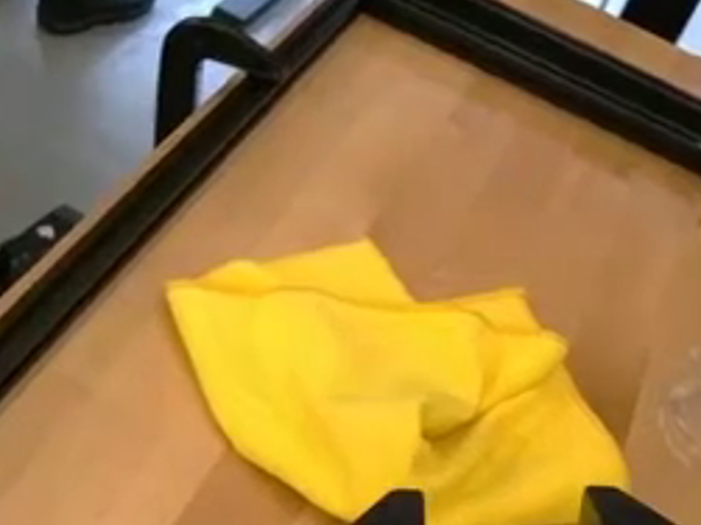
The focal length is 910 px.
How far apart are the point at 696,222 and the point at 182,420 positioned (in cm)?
41.4

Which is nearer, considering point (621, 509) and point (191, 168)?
point (621, 509)

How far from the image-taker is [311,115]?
634 millimetres

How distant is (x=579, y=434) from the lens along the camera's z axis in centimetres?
46.5

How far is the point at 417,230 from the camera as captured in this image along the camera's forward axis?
0.58 meters

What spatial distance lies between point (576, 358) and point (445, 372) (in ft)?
0.35

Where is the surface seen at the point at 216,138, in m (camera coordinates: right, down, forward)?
(-0.081, -0.075, 0.576)

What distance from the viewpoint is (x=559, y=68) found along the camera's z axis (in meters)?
0.73

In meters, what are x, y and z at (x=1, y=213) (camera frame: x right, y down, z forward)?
(-0.606, -0.081, 1.645)

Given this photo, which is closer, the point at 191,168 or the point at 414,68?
the point at 191,168

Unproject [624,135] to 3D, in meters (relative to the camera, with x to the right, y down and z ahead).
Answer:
(0.215, -0.099, 0.709)

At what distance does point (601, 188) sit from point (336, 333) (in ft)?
0.93

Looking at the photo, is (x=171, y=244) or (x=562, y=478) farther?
(x=171, y=244)

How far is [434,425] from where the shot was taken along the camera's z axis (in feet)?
1.43

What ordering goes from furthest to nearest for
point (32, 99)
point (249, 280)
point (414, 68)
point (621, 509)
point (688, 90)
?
point (32, 99)
point (688, 90)
point (414, 68)
point (249, 280)
point (621, 509)

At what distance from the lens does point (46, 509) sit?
39.5cm

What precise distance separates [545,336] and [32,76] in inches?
64.64

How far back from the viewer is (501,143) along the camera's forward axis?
2.184ft

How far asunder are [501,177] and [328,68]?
0.491 feet

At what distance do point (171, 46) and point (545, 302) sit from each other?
0.30 metres

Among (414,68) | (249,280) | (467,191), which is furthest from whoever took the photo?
(414,68)

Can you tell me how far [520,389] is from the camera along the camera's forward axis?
0.49 metres

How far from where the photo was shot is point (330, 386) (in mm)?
434
